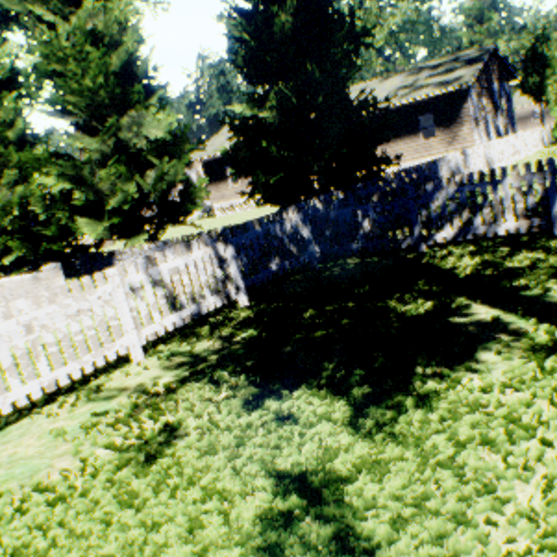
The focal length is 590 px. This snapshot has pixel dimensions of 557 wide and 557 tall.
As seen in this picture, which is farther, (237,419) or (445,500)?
(237,419)

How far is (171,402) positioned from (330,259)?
7.81 metres

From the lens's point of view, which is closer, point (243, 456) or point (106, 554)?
point (106, 554)

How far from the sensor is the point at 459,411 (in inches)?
182

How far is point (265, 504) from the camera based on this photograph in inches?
158

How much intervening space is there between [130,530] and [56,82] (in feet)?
60.8

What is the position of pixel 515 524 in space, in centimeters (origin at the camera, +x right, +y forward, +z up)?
(135, 323, -141)

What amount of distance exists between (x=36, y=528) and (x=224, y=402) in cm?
219

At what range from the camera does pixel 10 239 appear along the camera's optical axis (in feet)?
76.3

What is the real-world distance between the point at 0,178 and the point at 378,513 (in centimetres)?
2337

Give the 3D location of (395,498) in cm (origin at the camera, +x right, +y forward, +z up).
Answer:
(76, 372, -144)

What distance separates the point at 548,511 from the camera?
3.27 meters

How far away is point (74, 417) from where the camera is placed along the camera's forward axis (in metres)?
7.05

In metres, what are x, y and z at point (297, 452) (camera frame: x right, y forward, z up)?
(0.15, 4.65, -1.41)

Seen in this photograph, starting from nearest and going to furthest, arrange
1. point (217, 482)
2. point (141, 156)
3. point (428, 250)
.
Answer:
point (217, 482) < point (428, 250) < point (141, 156)

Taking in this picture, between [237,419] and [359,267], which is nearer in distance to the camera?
[237,419]

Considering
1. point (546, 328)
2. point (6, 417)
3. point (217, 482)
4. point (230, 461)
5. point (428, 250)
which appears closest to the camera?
point (217, 482)

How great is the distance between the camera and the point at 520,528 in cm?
316

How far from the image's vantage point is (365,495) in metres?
3.81

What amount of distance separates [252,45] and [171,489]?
44.7 feet

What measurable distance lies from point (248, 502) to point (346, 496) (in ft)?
2.28

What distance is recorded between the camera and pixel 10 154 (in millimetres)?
22502

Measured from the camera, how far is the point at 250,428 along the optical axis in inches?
210
